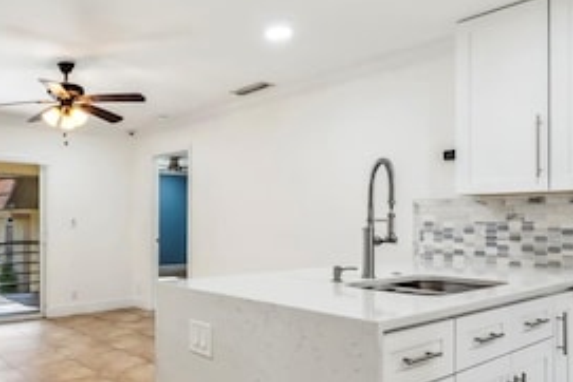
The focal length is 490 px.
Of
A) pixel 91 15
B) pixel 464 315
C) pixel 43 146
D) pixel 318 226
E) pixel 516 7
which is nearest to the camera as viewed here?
pixel 464 315

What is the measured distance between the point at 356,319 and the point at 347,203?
122 inches

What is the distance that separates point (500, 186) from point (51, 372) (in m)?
3.46

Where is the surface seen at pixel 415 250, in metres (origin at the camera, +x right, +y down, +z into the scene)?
(0.89, 0.48, 4.18)

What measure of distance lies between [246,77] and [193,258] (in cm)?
239

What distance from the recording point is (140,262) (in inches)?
258

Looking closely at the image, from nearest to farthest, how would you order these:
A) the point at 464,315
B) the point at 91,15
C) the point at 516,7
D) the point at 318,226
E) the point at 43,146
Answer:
the point at 464,315 → the point at 91,15 → the point at 516,7 → the point at 318,226 → the point at 43,146

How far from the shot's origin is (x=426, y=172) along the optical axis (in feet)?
13.8

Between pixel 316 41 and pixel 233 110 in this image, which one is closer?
pixel 316 41

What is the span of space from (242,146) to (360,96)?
144 cm

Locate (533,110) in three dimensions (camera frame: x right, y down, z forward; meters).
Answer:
(1.33, -0.44, 3.46)

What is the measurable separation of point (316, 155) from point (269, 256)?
112cm

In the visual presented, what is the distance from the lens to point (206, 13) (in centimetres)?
321

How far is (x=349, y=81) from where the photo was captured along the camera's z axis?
4662 mm

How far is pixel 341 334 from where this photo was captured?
1537mm

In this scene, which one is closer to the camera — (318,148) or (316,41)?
(316,41)

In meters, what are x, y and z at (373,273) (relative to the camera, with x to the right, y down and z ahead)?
(0.37, 0.42, 2.61)

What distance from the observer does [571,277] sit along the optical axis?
9.72 ft

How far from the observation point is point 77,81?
13.9ft

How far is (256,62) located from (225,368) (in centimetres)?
300

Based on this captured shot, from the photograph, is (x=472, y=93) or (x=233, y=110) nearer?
(x=472, y=93)

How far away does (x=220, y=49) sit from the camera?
3.88m

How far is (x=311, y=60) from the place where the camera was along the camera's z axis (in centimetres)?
434
